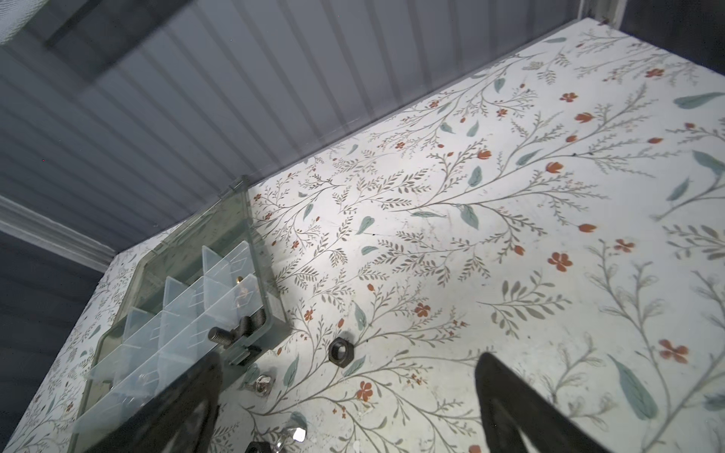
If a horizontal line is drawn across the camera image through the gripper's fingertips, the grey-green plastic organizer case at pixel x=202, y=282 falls above it.
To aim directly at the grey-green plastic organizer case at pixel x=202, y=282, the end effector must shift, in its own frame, down.
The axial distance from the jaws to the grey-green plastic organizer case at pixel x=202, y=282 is 22 centimetres.
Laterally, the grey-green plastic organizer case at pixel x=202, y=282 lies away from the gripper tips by 21 centimetres left.
